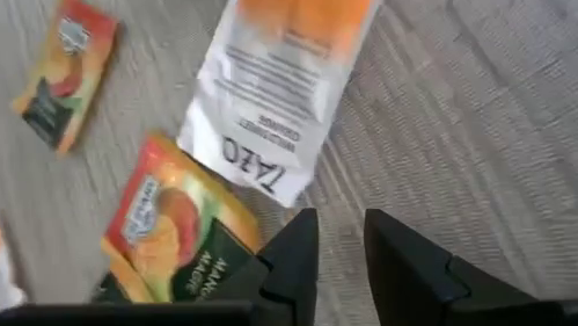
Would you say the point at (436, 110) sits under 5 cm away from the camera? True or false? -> False.
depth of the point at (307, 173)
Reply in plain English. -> That's 13.5 cm.
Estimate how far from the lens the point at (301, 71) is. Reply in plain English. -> Looks like 13.8 cm.
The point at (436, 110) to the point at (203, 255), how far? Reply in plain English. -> Roughly 10.5 cm in a straight line.
